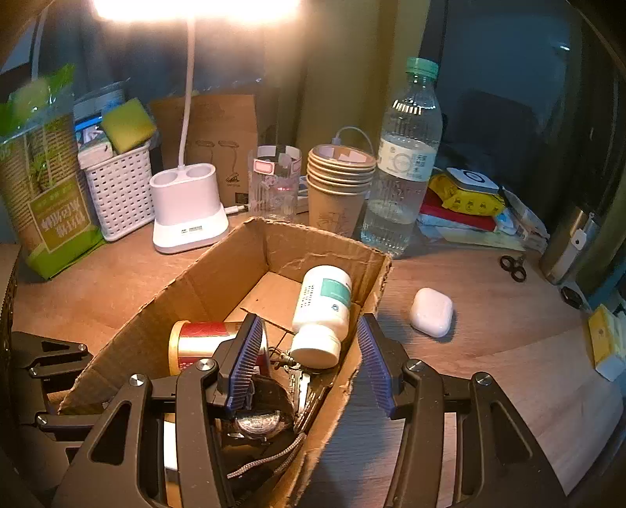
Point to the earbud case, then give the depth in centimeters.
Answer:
(431, 312), 20.6 centimeters

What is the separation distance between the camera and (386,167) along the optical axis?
0.225 metres

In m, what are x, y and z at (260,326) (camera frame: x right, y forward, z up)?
(-0.024, 0.113, -0.035)

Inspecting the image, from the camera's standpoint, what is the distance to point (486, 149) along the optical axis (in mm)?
453

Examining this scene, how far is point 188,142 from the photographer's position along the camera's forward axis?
0.277 m

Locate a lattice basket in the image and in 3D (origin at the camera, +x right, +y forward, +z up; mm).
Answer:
(121, 192), at (-244, 237, 83)

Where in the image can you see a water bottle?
(403, 164)

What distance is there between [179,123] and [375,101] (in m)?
0.298

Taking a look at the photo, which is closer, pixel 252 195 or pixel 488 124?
pixel 252 195

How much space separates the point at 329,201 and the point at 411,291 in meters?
0.135

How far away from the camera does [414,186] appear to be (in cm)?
22.6

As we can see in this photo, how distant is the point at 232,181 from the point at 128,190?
0.152 m

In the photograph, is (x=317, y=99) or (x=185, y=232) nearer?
(x=185, y=232)

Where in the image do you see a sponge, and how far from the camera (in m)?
[127, 125], 0.202 m

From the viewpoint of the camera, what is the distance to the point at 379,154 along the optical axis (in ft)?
0.759

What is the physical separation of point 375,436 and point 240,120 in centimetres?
34.6

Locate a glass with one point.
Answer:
(274,184)

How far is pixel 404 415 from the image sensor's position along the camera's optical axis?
0.062 m

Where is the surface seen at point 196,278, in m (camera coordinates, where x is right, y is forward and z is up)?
(-0.083, 0.165, -0.017)

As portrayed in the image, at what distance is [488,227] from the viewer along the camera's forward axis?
0.338 meters

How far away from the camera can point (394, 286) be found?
0.256 metres

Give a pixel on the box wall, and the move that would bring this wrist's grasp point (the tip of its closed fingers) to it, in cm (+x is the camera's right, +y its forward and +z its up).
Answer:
(344, 395), offset (1.6, -3.0, -2.9)

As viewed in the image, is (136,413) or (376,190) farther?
(376,190)
